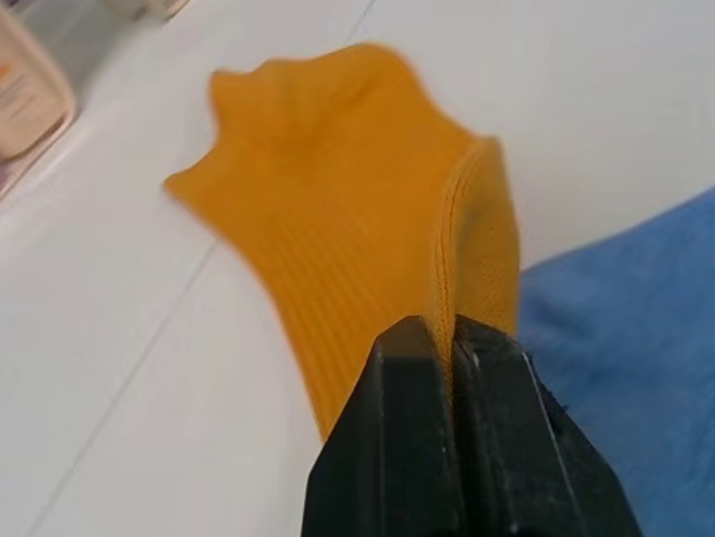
the point at column 94, row 415 camera depth ... 18 centimetres.
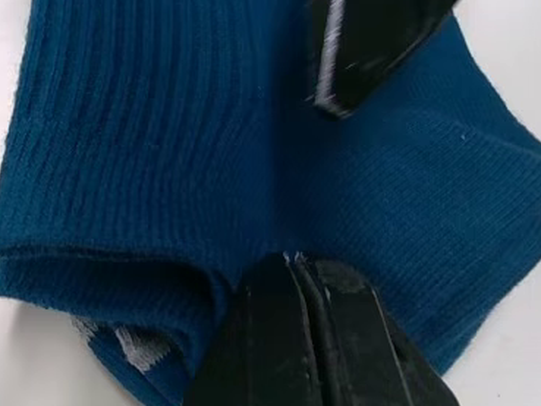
the point at column 214, row 374 camera depth ... 7 centimetres.
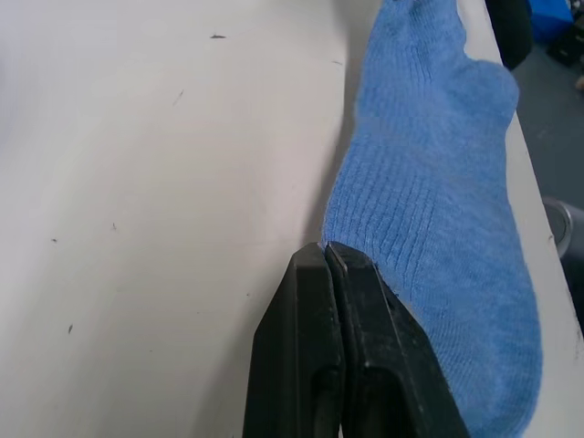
the point at column 147, row 193 camera depth ... 12 centimetres.
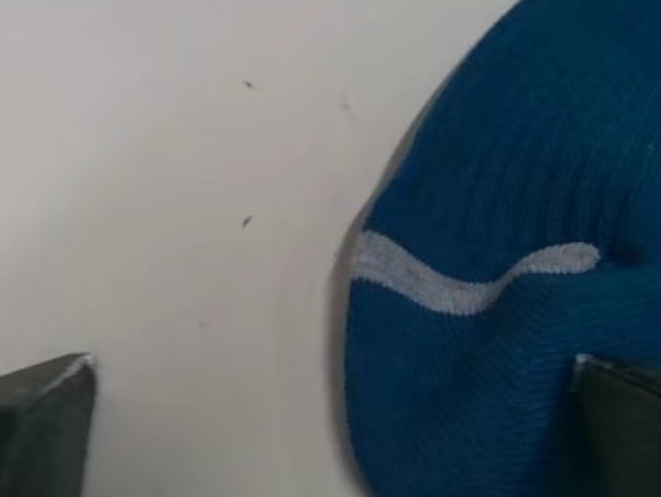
the point at column 23, row 247 camera depth ... 11 centimetres.
